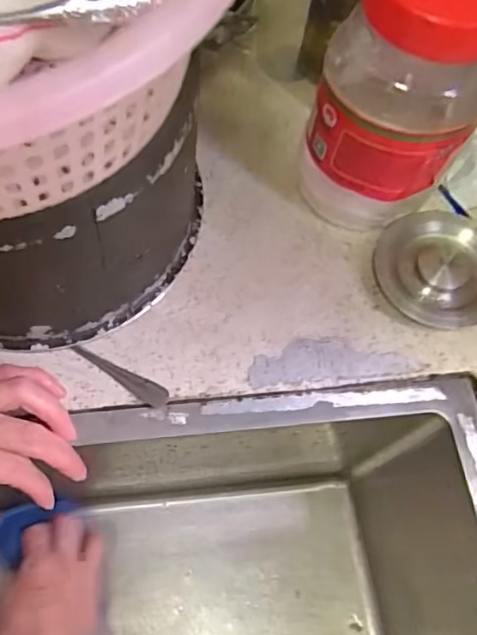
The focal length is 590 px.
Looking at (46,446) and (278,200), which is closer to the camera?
(46,446)

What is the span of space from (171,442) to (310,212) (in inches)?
7.32

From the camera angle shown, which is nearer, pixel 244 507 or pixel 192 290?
pixel 192 290

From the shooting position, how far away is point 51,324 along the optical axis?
349 mm

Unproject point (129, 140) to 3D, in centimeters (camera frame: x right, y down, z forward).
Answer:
(-3.9, -6.3, 20.7)

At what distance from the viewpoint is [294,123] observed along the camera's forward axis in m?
0.462

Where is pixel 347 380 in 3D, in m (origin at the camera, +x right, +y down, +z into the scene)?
(0.065, 0.040, 0.382)

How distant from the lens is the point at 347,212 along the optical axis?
1.387ft

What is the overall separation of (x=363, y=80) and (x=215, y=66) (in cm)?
11.4

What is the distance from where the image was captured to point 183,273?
1.305 ft

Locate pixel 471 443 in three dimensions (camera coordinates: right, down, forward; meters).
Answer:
(0.136, 0.076, 0.377)

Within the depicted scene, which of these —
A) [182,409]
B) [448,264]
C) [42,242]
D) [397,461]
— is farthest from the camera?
[397,461]

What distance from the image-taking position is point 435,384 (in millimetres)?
389

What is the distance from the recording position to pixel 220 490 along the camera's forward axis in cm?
51.7

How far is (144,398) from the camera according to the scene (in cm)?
36.0

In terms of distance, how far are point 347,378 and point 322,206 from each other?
0.123 meters

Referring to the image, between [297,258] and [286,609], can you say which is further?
[286,609]

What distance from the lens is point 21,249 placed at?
0.271m

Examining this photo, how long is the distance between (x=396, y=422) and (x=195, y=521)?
219 millimetres

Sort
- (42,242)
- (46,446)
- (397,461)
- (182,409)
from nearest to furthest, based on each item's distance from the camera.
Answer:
(42,242), (46,446), (182,409), (397,461)

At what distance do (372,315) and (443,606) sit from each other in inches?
7.81

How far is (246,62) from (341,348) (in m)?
0.241

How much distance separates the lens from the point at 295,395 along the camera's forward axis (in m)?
0.374
